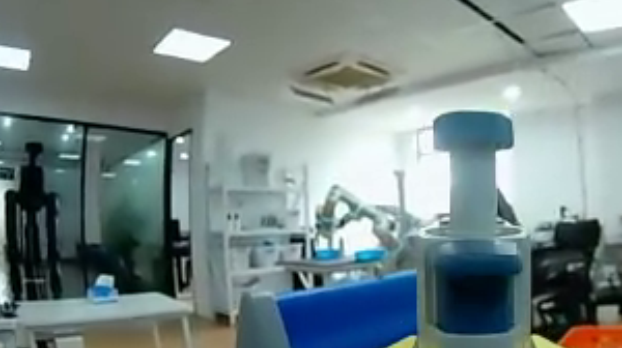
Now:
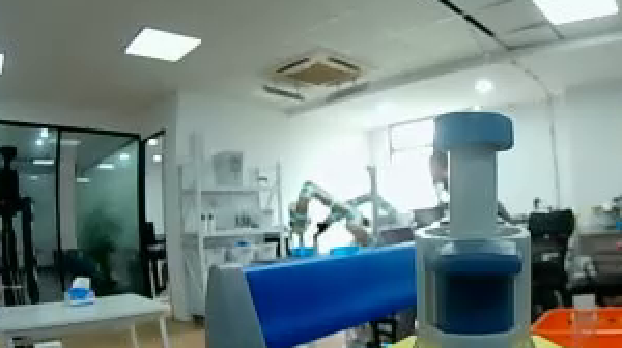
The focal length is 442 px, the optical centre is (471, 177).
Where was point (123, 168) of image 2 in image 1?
[149, 165]
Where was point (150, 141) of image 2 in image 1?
[177, 140]
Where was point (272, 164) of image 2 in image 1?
[299, 166]
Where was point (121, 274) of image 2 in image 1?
[144, 270]
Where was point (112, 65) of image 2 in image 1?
[140, 64]
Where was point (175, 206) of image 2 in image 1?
[201, 204]
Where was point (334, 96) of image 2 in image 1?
[364, 99]
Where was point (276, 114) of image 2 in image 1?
[305, 116]
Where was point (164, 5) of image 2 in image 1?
[193, 6]
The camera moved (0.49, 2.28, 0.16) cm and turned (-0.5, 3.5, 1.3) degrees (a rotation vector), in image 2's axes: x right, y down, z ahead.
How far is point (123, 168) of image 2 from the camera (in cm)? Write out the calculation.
Match in image 1: (149, 165)
Lens distortion: too large to triangulate
Depth ≈ 443.4 cm
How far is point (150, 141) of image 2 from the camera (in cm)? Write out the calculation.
Match in image 1: (177, 140)
Lens distortion: too large to triangulate
Depth ≈ 462.6 cm
